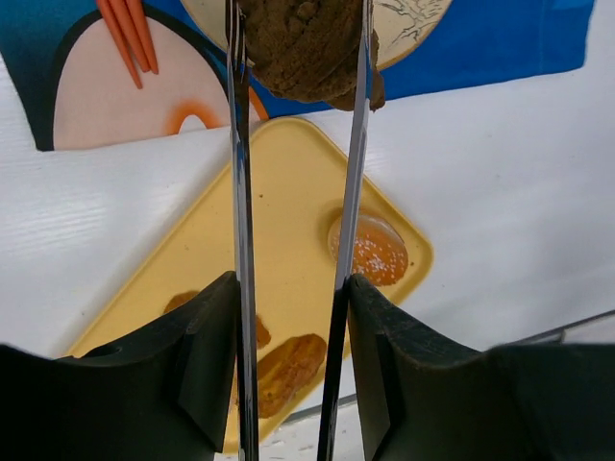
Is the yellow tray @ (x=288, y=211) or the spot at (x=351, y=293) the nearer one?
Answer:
the spot at (x=351, y=293)
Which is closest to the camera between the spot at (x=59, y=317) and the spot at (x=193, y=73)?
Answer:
the spot at (x=193, y=73)
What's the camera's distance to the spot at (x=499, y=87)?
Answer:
about 31.5 centimetres
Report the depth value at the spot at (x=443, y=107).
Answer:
about 30.8 centimetres
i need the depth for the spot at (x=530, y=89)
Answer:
about 32.5 centimetres
